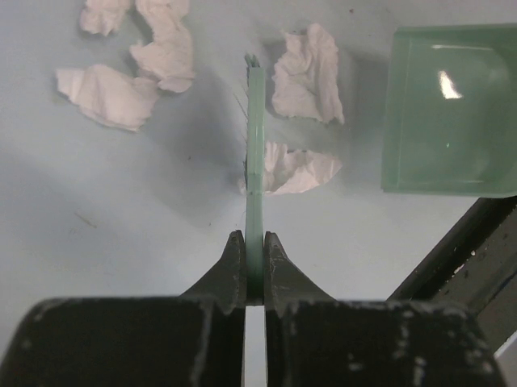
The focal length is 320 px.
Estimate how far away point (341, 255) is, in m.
0.357
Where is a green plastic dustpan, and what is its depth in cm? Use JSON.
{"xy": [451, 122], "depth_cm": 28.6}
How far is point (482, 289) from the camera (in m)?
0.381
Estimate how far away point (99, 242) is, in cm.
32.5
